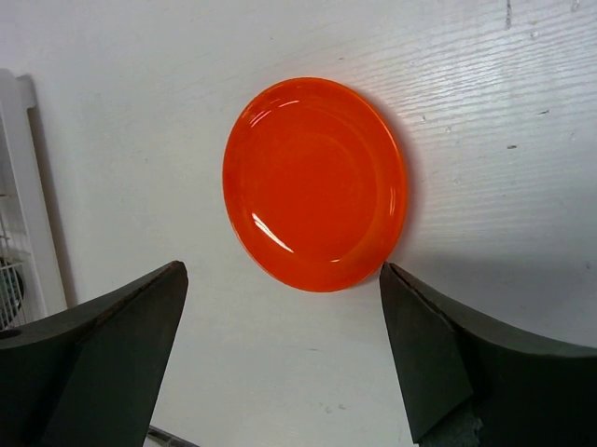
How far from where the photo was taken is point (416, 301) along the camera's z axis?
104 millimetres

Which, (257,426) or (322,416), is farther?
(257,426)

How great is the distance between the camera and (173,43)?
31.8cm

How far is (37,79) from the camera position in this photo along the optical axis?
1.501 feet

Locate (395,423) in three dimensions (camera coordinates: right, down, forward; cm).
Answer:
(7.5, 14.9, 27.8)

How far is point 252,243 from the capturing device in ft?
0.977

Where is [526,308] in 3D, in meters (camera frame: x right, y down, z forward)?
(0.133, 0.047, 0.211)

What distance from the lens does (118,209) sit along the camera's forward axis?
1.387 ft

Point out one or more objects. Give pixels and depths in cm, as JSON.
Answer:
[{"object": "orange plate", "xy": [316, 182], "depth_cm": 26.0}]

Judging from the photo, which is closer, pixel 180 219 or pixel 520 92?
pixel 520 92

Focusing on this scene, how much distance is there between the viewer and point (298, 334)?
31.3 centimetres

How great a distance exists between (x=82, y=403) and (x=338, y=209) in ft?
0.654

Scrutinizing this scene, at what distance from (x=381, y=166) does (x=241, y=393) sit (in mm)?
276

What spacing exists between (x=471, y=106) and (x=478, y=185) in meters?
0.045

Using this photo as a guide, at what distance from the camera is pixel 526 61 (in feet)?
0.610

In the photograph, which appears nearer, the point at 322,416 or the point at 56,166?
the point at 322,416

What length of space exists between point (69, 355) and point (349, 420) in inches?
11.03

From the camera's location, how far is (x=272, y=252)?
0.956ft
